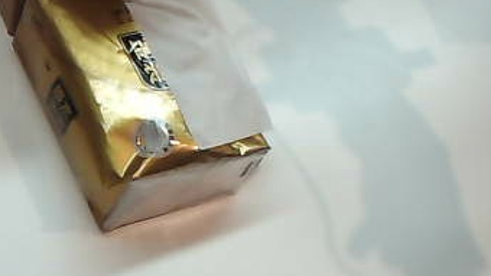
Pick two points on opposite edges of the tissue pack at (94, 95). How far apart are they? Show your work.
True size ≈ 15.1 cm
Edge pixels: (19, 21), (201, 201)
Apparent size = √((201 - 19)² + (201 - 21)²) = 256 px
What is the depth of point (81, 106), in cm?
35.6
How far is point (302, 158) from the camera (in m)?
0.471
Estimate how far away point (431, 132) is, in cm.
54.2
